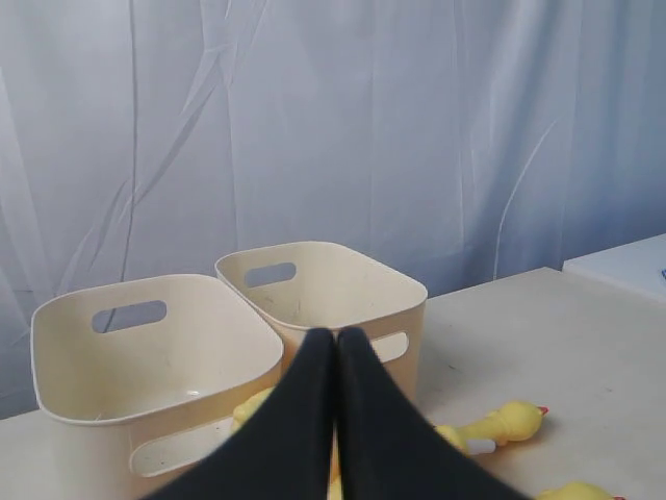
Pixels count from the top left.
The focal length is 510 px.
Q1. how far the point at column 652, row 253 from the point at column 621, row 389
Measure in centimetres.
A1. 55.2 centimeters

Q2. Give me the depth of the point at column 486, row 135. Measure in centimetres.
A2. 97.6 centimeters

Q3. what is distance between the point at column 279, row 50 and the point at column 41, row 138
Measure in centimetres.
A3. 34.0 centimeters

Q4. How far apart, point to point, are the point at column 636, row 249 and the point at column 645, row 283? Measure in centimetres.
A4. 21.2 centimeters

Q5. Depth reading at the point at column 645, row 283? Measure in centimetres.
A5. 89.4 centimeters

